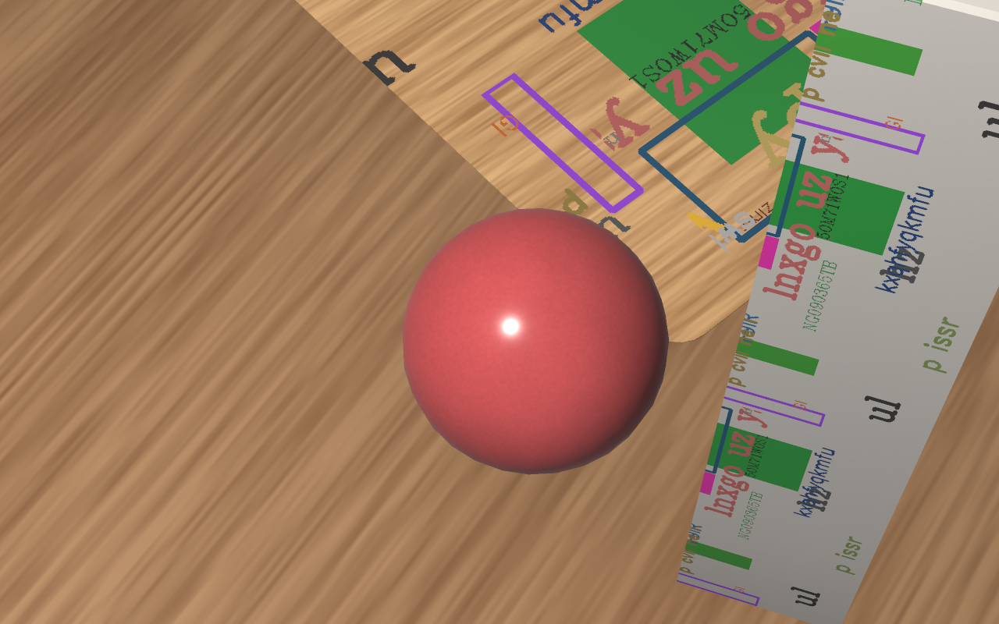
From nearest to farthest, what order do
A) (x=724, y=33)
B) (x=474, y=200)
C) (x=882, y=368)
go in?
(x=882, y=368) < (x=474, y=200) < (x=724, y=33)

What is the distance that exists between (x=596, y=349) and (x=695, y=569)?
0.180 ft

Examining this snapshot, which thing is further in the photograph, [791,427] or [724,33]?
[724,33]

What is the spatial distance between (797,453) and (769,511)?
2.5 cm

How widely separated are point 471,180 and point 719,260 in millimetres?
64

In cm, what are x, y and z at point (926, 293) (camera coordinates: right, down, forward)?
(6.6, -0.3, 28.3)

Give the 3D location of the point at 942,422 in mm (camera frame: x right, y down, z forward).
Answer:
(100, 25, 418)

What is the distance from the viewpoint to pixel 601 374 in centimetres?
36.9

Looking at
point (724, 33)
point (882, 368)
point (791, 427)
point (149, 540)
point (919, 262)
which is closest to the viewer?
point (919, 262)

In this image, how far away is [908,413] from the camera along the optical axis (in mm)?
312

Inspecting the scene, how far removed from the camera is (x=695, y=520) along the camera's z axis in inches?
14.50

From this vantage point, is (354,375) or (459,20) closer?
(354,375)

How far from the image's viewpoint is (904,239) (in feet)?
0.90

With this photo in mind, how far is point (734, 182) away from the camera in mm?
452

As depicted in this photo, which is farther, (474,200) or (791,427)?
(474,200)

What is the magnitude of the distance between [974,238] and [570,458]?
13.1 centimetres

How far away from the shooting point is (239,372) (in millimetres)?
420

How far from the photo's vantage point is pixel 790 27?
0.48 m

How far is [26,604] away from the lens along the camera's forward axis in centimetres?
38.9

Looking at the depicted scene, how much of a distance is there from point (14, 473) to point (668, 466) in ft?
0.47

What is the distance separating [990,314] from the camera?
0.43 meters

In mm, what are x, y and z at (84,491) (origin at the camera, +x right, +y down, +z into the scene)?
(-91, 39, 403)

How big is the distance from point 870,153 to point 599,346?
11.6cm
